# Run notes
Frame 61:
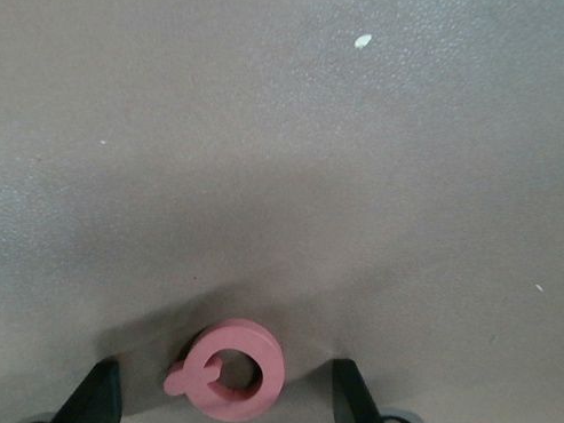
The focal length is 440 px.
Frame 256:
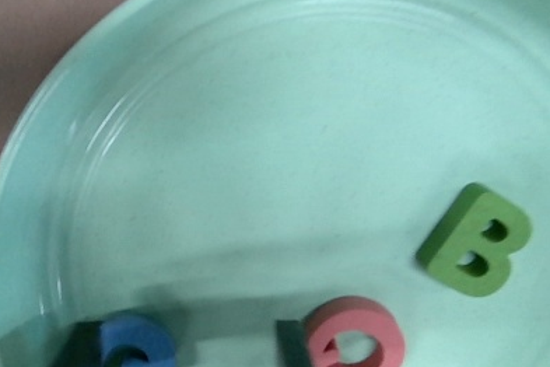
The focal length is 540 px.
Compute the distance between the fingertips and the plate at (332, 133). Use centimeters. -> Approximately 7.7cm.
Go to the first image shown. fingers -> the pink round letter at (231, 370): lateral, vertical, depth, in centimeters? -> Right by 0.3cm, then up by 0.8cm, then back by 1.4cm.
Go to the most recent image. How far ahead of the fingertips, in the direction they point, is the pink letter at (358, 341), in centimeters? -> Approximately 1.0cm.
